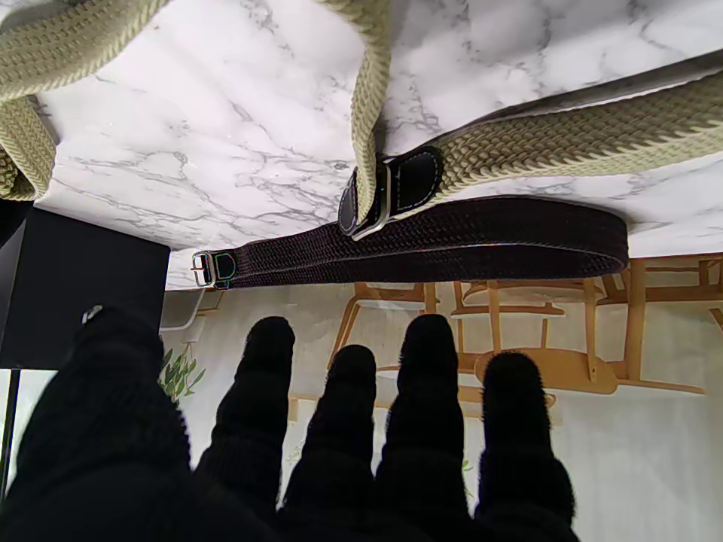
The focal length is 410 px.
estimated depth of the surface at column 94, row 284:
0.387 m.
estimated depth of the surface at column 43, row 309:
0.348 m.
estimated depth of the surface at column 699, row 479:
0.522 m.
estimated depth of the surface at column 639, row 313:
0.606 m.
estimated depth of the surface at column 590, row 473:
0.550 m.
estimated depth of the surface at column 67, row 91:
0.187 m.
